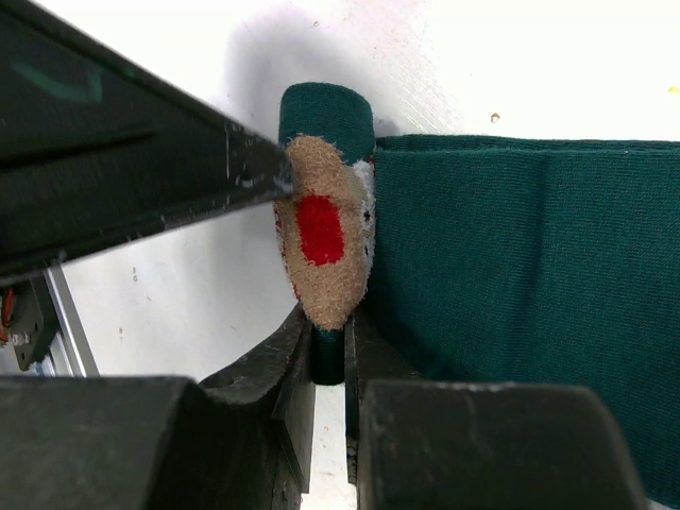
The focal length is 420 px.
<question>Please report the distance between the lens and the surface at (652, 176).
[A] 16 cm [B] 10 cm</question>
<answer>B</answer>
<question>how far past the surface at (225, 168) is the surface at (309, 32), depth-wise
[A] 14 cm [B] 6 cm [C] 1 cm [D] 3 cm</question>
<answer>B</answer>
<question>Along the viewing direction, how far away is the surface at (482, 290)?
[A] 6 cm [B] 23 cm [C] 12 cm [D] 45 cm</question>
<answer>C</answer>
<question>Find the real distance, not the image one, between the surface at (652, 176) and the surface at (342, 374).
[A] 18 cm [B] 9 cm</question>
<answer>B</answer>
